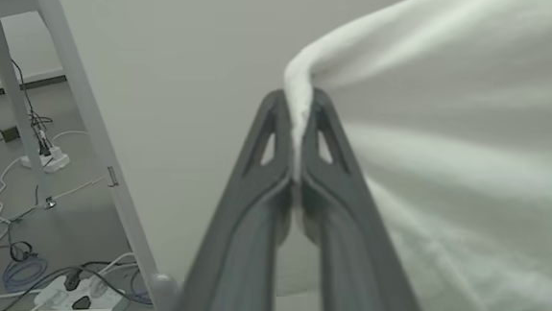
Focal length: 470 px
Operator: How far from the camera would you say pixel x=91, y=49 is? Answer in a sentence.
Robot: I'd estimate 62.4 cm.
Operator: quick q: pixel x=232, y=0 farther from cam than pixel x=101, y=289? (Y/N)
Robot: N
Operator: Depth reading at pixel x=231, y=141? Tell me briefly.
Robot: 69.4 cm or so.
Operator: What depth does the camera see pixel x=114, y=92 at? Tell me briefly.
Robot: Maybe 65.8 cm.
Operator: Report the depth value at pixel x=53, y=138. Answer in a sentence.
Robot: The camera is 221.2 cm from pixel x=53, y=138.
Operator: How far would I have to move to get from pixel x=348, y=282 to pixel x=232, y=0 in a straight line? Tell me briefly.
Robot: Roughly 56.9 cm.
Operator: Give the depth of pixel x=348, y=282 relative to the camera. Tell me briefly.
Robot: About 6.8 cm.
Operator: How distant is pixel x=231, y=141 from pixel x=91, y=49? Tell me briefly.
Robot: roughly 23.4 cm
